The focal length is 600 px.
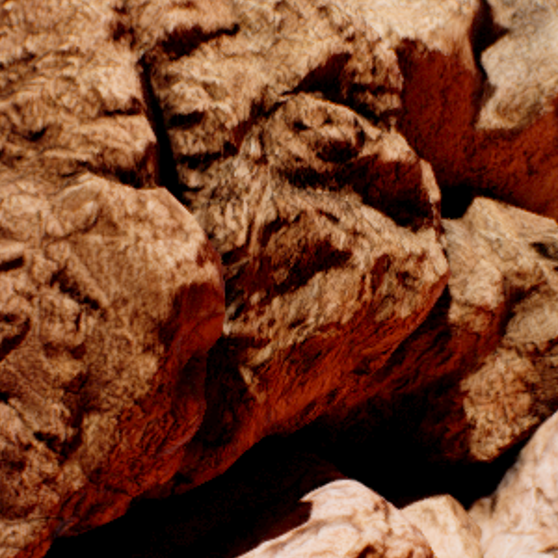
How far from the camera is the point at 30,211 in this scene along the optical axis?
7768 mm

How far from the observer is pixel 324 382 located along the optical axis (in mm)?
10869

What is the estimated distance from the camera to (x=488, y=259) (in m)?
12.4

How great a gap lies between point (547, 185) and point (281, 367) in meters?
8.00

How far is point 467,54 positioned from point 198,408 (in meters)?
8.57

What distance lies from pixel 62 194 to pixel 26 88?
1751 millimetres

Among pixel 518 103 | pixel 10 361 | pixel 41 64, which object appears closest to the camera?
pixel 10 361

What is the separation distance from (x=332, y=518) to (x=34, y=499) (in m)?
4.74

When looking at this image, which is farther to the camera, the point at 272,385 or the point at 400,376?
the point at 400,376

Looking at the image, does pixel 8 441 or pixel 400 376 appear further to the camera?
pixel 400 376

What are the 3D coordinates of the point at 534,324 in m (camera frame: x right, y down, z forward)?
(5.51, 1.03, 12.56)

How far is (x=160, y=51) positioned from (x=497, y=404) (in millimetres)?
9623

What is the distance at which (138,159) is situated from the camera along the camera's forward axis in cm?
822

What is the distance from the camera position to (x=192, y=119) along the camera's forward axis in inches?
361

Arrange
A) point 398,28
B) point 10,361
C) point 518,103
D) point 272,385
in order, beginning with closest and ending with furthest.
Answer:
point 10,361 → point 272,385 → point 398,28 → point 518,103

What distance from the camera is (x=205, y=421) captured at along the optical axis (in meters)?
9.77

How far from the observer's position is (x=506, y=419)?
12.9 m

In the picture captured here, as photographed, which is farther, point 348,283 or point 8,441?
point 348,283

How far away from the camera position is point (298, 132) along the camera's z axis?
9690 mm

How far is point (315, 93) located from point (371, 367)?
4.98 meters

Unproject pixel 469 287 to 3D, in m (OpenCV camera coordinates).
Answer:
(3.93, 0.23, 12.15)

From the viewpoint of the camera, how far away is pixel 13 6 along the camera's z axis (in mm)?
9002

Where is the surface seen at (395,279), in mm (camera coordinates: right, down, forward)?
(1987, 71, 10094)
